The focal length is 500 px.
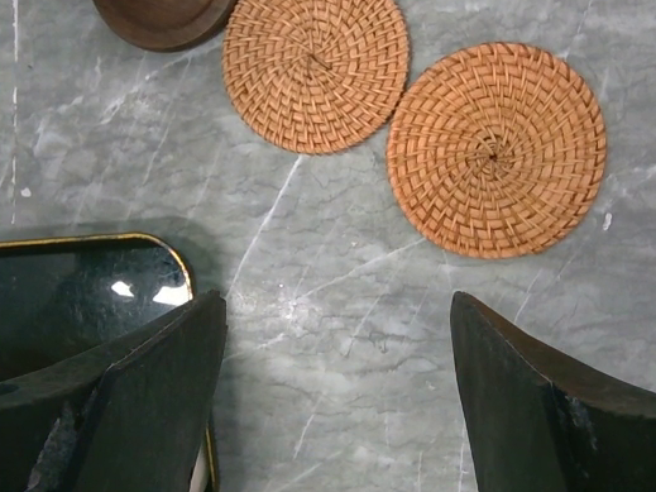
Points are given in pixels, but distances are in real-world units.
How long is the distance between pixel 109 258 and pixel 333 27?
0.182 meters

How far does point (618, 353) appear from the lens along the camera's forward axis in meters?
0.247

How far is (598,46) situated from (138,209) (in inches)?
10.20

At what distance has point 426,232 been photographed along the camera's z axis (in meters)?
0.254

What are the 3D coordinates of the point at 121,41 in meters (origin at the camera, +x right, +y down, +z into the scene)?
(-0.115, -0.114, 0.281)

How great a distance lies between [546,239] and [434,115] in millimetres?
84

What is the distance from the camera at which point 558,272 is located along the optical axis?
0.815 ft

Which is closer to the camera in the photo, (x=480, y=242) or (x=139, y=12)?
(x=480, y=242)

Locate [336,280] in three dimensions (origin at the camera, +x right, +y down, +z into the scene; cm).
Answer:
(0.5, 1.9, 27.3)

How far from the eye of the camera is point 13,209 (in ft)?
1.015

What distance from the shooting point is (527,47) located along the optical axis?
0.233 metres

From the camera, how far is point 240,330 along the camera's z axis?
0.948ft

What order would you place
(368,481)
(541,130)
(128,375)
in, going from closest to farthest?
(128,375) < (541,130) < (368,481)

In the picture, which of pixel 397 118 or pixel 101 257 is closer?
pixel 397 118

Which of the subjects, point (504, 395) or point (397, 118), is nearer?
point (504, 395)

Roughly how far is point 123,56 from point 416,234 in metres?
0.191

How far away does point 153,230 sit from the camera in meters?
0.292

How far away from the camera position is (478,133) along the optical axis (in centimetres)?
24.4

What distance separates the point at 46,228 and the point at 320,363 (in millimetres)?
184

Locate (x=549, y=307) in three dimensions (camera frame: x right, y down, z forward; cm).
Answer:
(11.5, 3.2, 25.2)

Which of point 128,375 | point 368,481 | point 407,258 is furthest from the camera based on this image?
point 368,481

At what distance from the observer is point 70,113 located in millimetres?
293

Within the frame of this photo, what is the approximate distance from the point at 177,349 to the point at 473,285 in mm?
184
